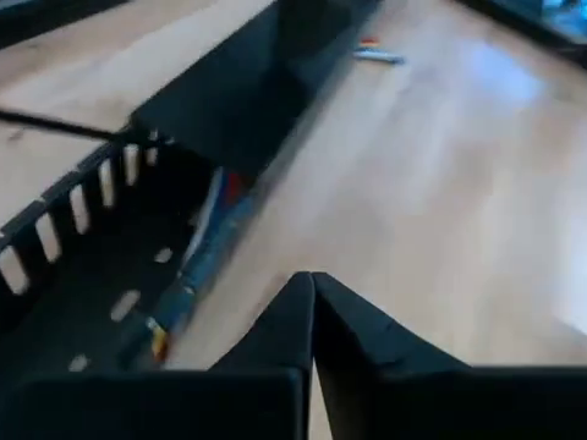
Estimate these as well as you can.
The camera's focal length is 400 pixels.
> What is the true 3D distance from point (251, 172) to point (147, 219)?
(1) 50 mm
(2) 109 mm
1
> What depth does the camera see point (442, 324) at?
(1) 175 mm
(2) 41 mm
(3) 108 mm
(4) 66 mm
1
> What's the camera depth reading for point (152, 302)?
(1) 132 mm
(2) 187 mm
1
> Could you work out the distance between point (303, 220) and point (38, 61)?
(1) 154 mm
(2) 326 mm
1
